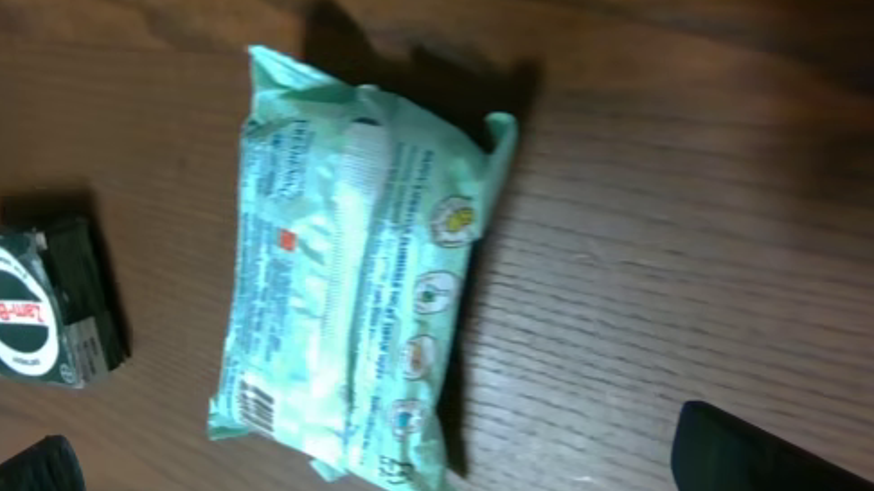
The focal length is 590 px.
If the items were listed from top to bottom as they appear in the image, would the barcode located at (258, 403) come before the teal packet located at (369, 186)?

no

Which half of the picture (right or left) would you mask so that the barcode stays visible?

right

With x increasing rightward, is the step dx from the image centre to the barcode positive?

no

